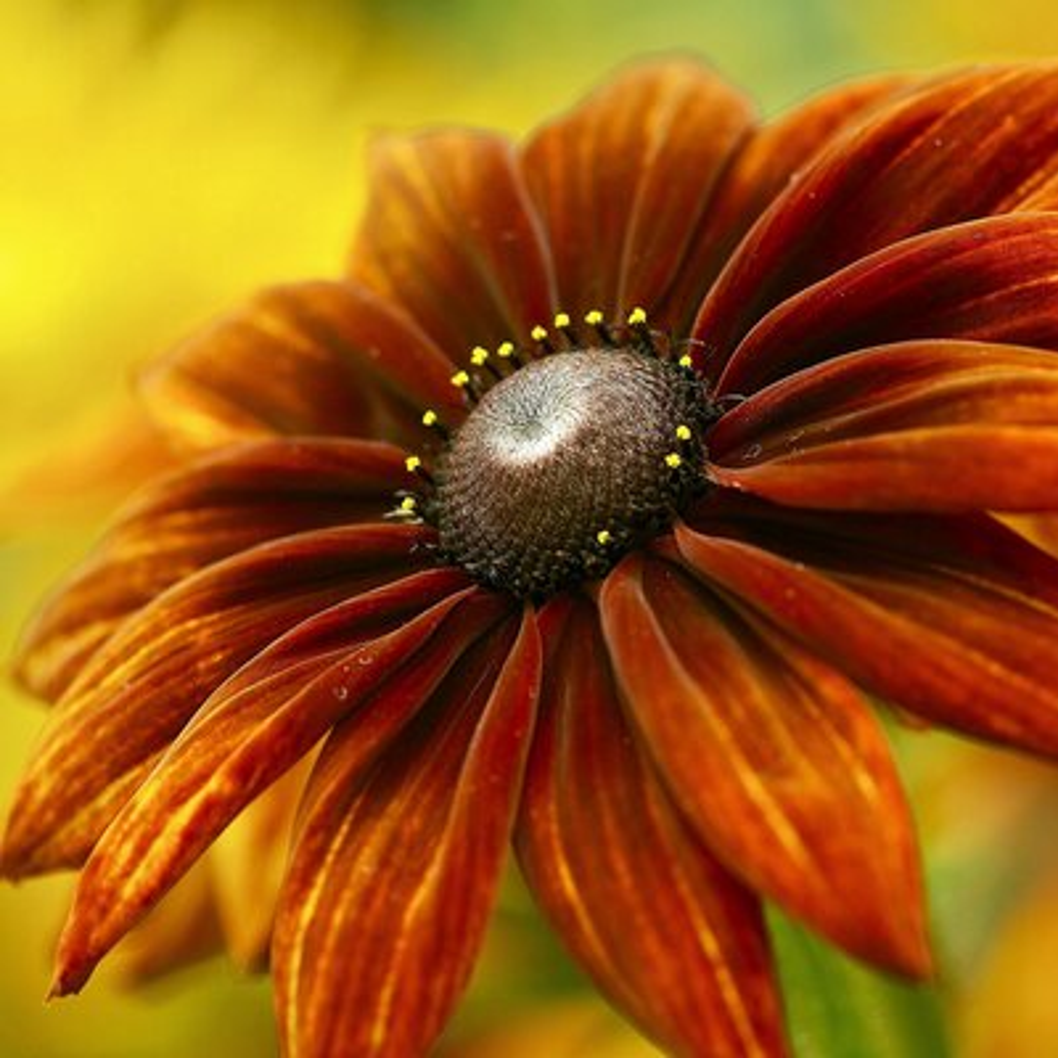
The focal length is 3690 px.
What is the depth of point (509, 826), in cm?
18.7
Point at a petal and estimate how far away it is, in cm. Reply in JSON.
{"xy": [1038, 300], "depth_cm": 19.9}
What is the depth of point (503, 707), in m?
0.192
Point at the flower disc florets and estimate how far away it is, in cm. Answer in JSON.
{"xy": [569, 466], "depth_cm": 20.5}
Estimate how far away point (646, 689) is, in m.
0.188
